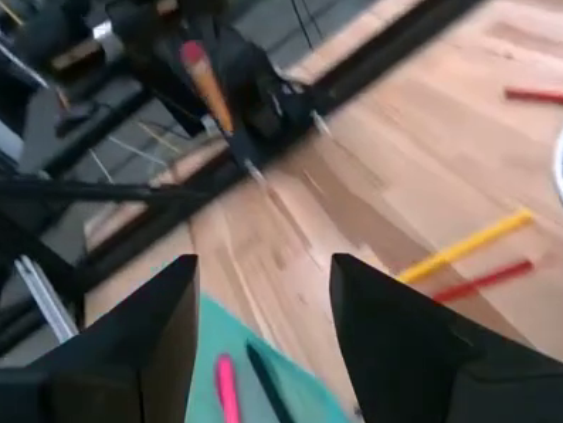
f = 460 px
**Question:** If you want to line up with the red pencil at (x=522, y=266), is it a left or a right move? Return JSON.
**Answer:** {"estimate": "right"}

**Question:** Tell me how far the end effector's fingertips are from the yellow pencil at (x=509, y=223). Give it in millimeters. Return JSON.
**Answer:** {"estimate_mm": 351}

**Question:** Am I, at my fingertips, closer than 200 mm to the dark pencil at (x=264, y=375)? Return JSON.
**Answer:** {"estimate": false}

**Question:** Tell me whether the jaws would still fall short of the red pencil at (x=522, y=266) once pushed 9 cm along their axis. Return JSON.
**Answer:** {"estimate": true}

